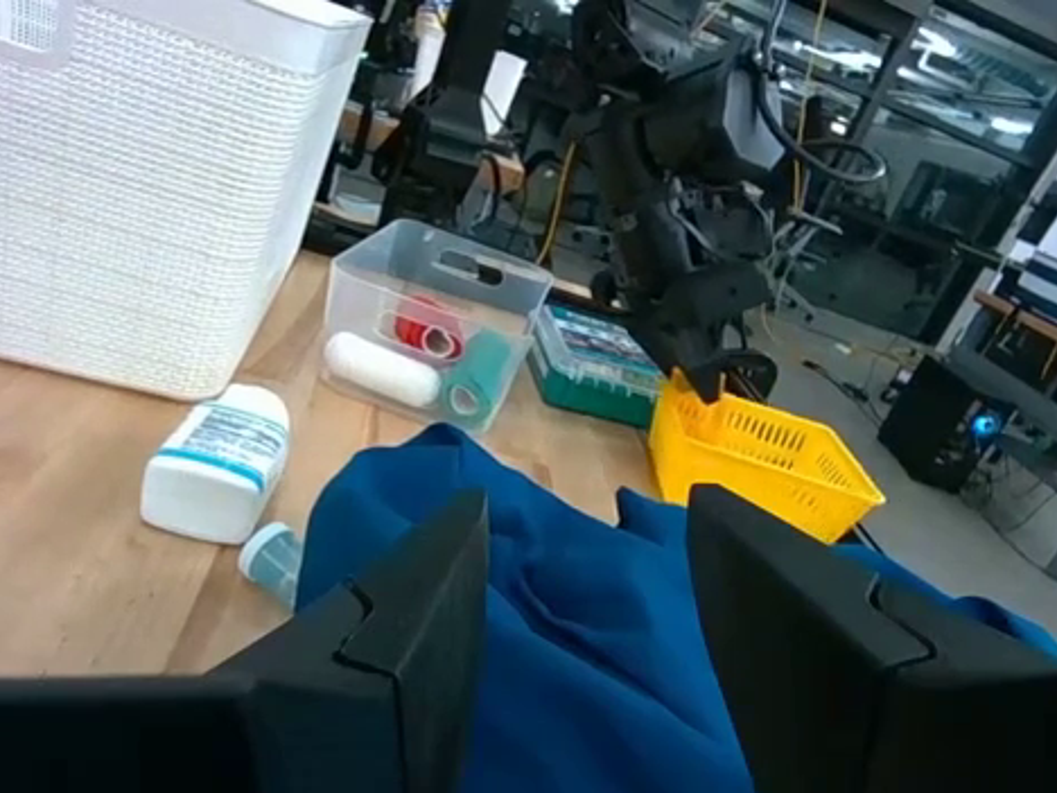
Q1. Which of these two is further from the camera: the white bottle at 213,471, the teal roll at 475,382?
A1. The teal roll.

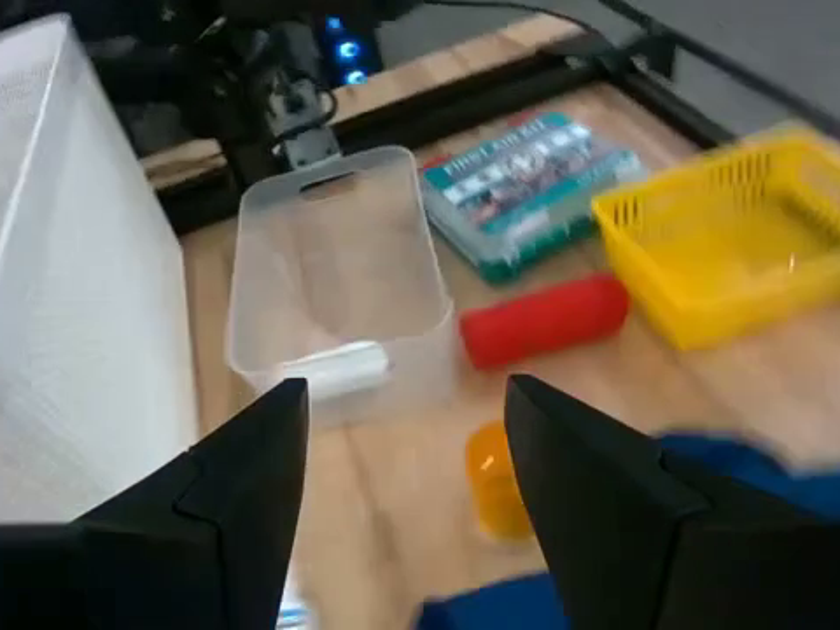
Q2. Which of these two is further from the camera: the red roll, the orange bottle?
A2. The red roll.

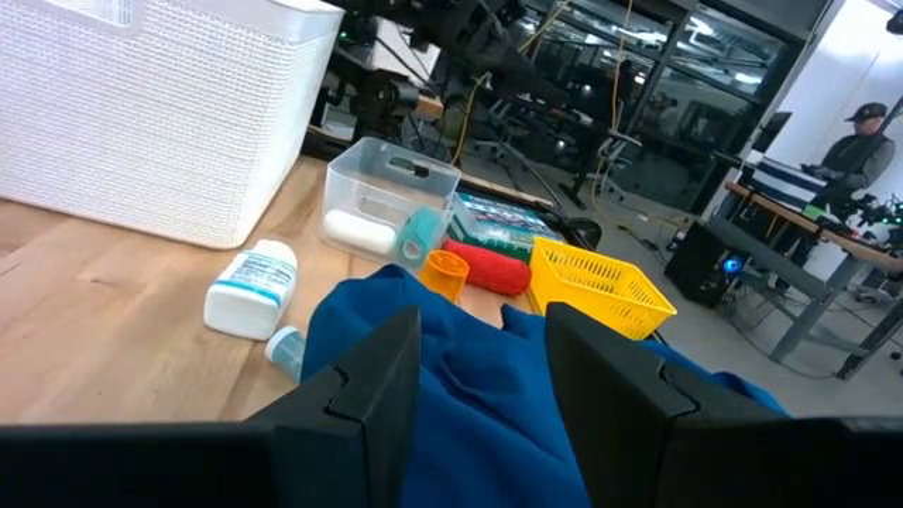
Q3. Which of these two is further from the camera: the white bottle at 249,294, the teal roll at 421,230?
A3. The teal roll.

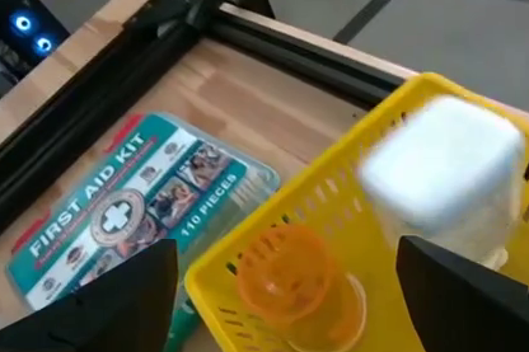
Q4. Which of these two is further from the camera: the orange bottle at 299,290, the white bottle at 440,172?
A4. The orange bottle.

